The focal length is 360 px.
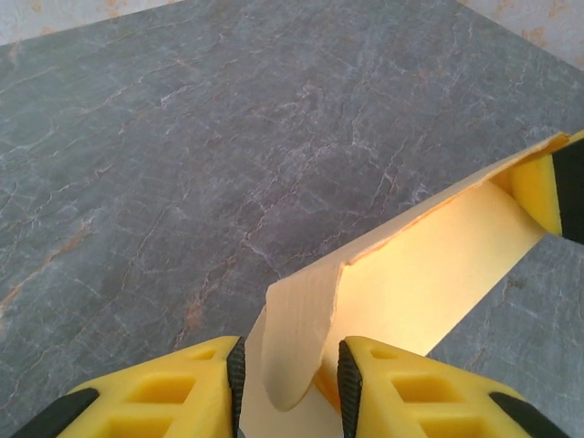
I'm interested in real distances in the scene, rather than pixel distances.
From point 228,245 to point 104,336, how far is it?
96mm

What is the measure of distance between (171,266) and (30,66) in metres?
0.262

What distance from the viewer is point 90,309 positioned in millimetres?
222

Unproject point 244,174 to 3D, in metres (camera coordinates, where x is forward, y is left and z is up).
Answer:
(0.296, 0.036, 0.037)

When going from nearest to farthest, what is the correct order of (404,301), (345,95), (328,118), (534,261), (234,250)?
(404,301) → (234,250) → (534,261) → (328,118) → (345,95)

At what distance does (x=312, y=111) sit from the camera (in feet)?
1.152

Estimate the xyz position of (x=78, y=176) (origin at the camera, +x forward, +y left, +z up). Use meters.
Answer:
(0.275, 0.162, 0.033)

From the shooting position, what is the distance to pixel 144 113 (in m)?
0.322

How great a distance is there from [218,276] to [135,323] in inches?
2.29

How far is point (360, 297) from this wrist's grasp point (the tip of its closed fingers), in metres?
0.049

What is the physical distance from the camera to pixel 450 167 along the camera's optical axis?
1.086ft

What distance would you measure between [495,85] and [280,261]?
0.352 metres

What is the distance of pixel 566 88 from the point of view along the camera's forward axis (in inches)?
16.99

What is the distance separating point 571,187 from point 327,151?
0.675 feet

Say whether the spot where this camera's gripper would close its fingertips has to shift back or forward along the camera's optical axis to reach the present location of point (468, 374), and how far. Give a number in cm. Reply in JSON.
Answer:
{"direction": "back", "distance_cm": 2.4}

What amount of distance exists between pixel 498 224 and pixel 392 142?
189 mm

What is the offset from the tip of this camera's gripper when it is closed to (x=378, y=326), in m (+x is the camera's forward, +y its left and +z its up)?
(0.038, -0.032, -0.004)

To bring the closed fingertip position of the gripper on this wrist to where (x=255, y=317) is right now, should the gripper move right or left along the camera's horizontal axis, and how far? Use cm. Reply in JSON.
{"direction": "left", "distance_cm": 2.2}

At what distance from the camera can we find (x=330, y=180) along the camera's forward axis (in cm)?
30.5

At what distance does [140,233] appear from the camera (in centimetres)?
25.5

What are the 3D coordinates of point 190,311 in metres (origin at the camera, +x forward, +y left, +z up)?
(0.228, 0.062, -0.058)

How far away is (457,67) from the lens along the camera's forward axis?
0.429 meters

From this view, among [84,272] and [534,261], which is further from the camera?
[534,261]

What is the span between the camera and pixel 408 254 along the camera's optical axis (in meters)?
0.149

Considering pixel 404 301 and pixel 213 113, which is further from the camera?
pixel 213 113

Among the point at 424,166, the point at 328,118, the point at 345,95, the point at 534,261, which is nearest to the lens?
the point at 534,261

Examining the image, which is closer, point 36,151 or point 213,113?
point 36,151
